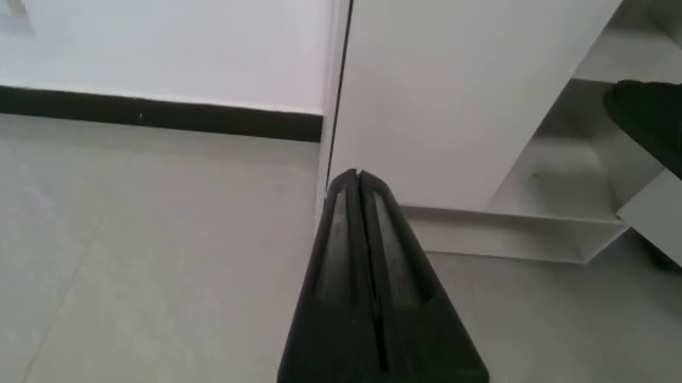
Input: Next: depth of the spot at pixel (196, 94) minus depth of the spot at pixel (485, 159).
Output: 23.7cm.
Input: Estimate the distance from the camera to the spot at pixel (7, 181).
Output: 72.5cm.
Input: Which one is closer up, the spot at pixel (655, 269) or the spot at pixel (516, 102)?
Output: The spot at pixel (516, 102).
